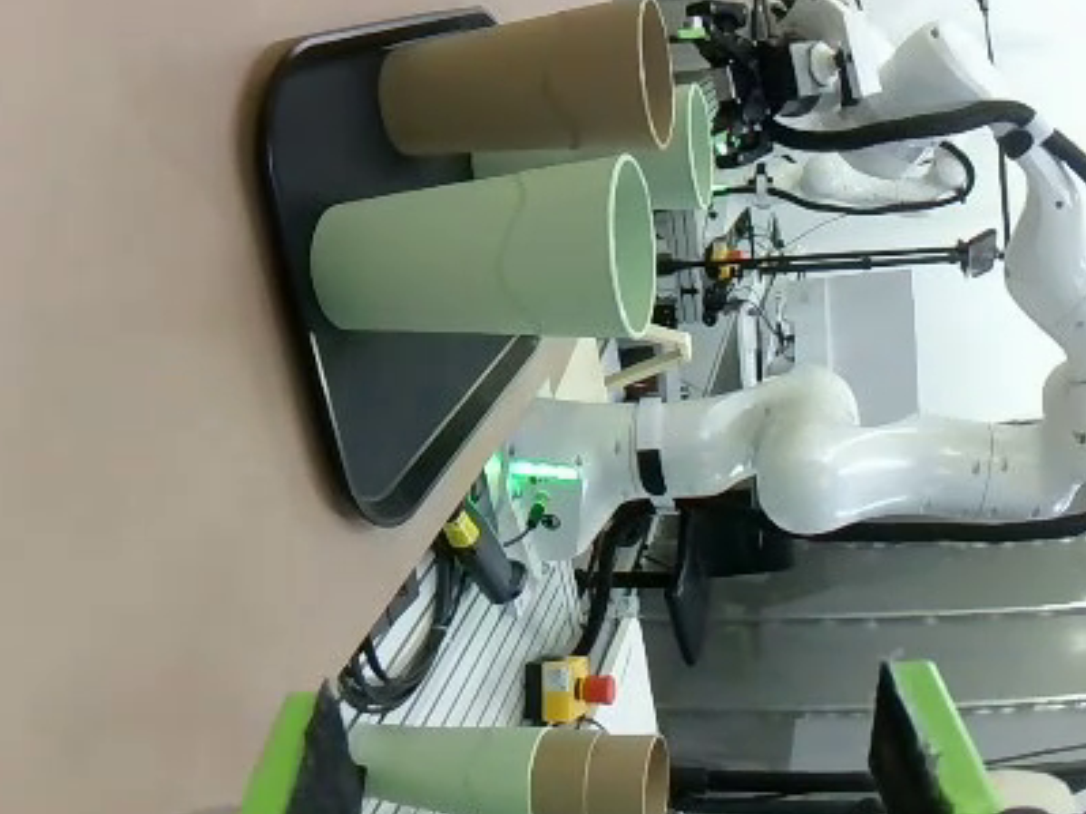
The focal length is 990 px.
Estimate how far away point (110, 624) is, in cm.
32.2
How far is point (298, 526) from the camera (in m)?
0.45
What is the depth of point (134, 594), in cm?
33.7
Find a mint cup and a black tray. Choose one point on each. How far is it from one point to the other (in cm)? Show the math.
Mint cup: at (545, 249), depth ≈ 41.6 cm
Black tray: at (401, 398), depth ≈ 59.5 cm
Difference in the image plane ≈ 12.4 cm
Depth difference = 59.5 - 41.6 = 17.9 cm
Distance = √(difference in the image plane² + depth difference²) = √(12.4² + 17.9²) = 21.8 cm
